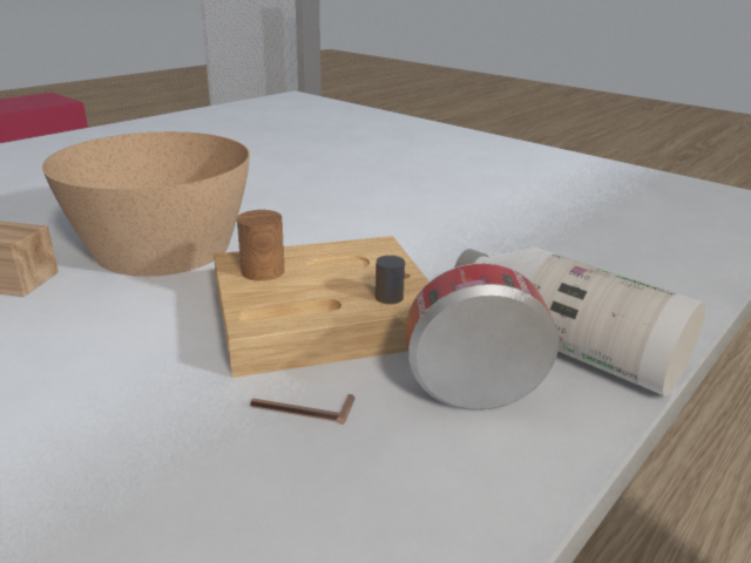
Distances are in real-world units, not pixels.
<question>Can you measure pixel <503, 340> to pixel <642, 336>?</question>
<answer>0.088 meters</answer>
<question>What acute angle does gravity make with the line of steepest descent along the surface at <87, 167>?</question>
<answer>14 degrees</answer>
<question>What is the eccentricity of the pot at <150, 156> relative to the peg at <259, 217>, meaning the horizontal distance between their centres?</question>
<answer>0.146 meters</answer>
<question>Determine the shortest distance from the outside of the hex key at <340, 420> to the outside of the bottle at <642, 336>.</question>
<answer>0.120 meters</answer>
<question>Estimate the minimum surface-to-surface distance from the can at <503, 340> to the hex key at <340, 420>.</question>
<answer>0.040 meters</answer>
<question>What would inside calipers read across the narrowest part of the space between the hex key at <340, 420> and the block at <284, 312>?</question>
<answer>0.029 meters</answer>
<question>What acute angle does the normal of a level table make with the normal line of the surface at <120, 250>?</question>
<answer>71 degrees</answer>
